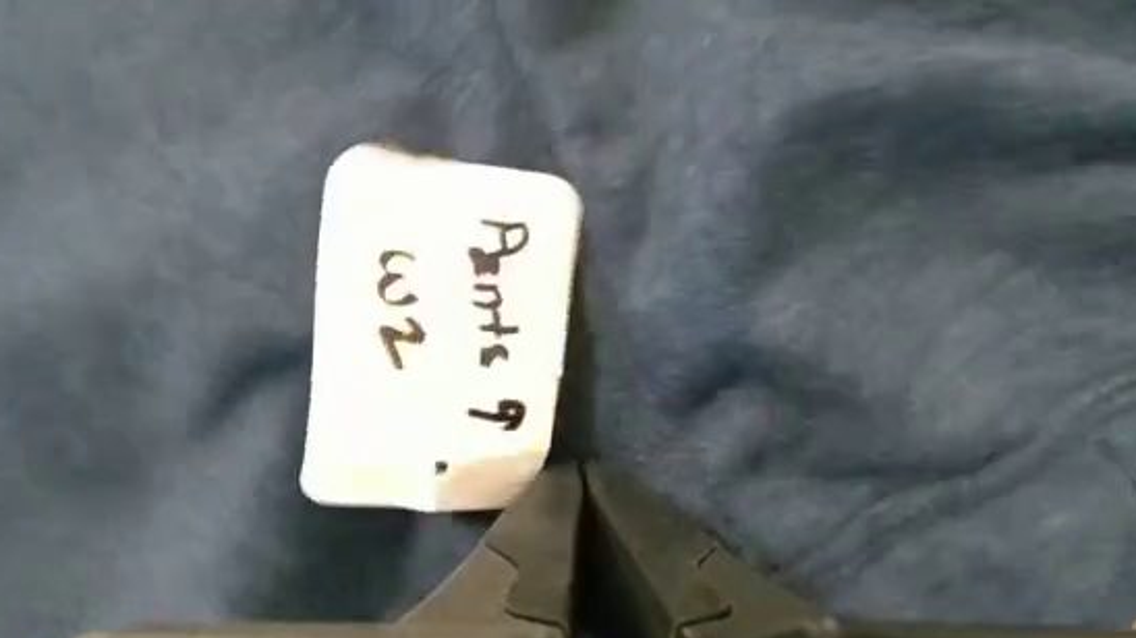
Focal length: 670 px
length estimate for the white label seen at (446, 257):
1.9 inches
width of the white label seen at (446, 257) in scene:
1.3 inches
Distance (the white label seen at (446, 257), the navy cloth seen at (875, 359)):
2.6 inches
